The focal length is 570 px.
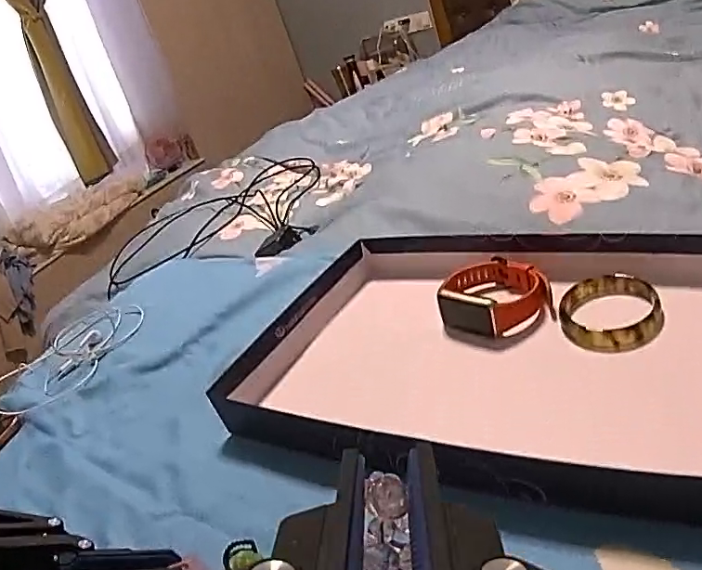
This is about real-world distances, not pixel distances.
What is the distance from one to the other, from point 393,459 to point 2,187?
8.475ft

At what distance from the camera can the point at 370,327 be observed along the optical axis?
39.3 cm

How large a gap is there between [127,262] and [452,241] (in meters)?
0.85

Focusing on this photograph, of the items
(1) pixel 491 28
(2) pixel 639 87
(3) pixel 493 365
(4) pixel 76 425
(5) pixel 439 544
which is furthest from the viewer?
(1) pixel 491 28

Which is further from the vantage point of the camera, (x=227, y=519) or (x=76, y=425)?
(x=76, y=425)

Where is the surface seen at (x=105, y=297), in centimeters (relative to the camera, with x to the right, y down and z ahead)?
(-46.6, 1.8, 101.2)

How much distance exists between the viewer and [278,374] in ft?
1.22

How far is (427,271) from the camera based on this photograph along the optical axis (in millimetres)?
423

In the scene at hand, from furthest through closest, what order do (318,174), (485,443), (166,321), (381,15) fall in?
1. (381,15)
2. (318,174)
3. (166,321)
4. (485,443)

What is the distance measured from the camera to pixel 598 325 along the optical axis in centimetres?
31.0

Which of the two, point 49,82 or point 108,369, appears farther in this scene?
point 49,82

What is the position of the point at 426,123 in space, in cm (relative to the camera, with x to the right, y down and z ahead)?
(14.2, -31.2, 105.8)

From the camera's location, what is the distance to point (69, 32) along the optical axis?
7.888ft

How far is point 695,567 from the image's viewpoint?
0.546ft

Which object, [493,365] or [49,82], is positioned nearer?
[493,365]

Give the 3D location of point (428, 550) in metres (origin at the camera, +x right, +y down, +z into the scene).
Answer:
(0.011, 0.040, 0.078)

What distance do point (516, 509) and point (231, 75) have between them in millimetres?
2856

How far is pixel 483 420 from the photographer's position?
280 millimetres

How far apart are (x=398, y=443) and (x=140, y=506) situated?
0.17 m

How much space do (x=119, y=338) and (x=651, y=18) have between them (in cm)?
173.3

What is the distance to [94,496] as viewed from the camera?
0.33 m

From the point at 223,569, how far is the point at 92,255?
2.22 metres

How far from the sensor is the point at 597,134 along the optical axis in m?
0.74
